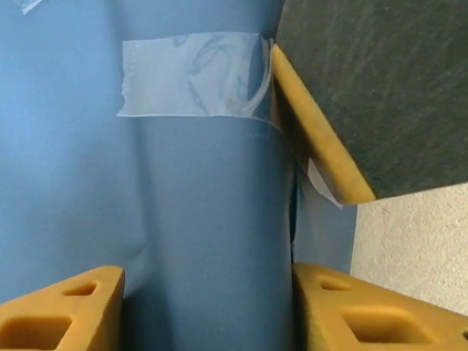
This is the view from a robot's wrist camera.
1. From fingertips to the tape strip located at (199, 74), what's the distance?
4.5 centimeters.
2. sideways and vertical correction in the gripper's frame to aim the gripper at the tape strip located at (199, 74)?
Left by 0.2 centimeters and up by 4.2 centimeters.
